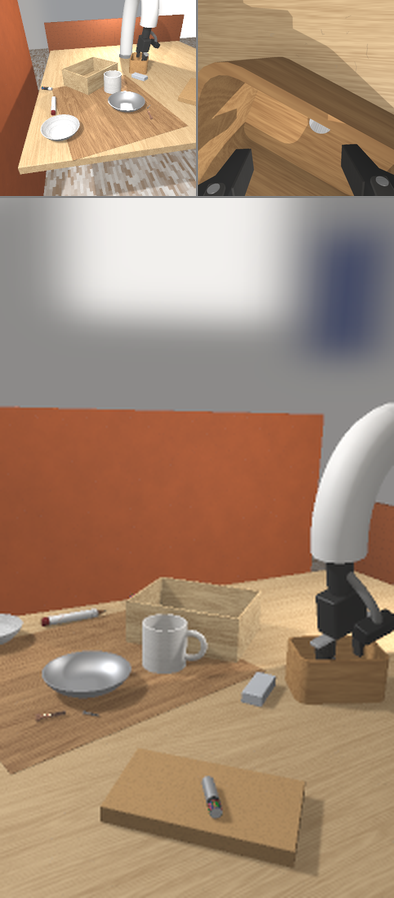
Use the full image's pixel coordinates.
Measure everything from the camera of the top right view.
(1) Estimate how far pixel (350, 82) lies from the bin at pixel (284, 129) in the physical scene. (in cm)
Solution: ~7.1 centimeters
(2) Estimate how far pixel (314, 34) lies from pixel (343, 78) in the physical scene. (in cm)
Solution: ~4.1 centimeters
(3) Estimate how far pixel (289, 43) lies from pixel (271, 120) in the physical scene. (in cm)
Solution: ~7.0 centimeters
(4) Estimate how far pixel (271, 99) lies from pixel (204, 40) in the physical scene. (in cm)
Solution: ~8.1 centimeters
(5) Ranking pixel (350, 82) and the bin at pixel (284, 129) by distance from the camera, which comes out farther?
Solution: The bin at pixel (284, 129) is the more distant one.
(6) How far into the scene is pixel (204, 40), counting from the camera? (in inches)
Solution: Pixel (204, 40) sits about 5.3 inches away.
